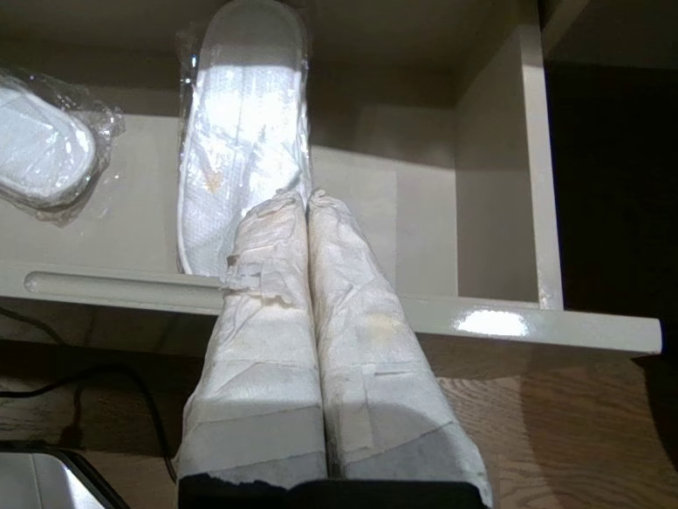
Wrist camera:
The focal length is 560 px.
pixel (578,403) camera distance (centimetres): 86
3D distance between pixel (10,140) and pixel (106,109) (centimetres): 9
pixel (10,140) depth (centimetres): 44
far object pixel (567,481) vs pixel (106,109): pixel (567,481)
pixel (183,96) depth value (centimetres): 45
